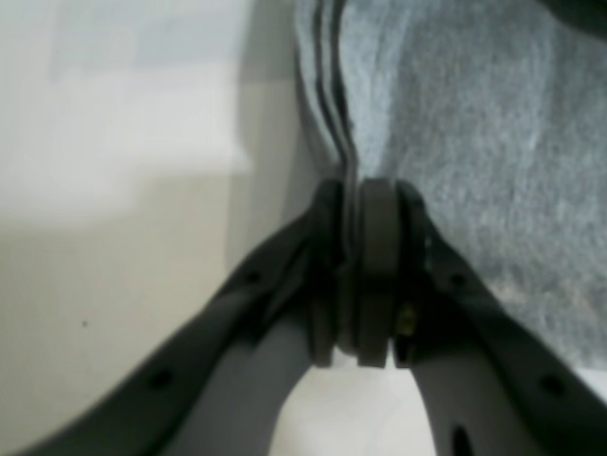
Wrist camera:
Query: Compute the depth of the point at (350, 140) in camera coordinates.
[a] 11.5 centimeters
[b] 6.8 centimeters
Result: [a] 11.5 centimeters
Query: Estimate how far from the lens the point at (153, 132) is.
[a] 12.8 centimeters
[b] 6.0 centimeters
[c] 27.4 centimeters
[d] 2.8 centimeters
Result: [a] 12.8 centimeters
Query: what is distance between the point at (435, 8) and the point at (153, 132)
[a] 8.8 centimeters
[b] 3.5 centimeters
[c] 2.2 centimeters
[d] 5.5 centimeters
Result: [a] 8.8 centimeters
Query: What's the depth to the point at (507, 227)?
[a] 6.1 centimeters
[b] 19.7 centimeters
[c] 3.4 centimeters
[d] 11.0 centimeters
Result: [d] 11.0 centimeters
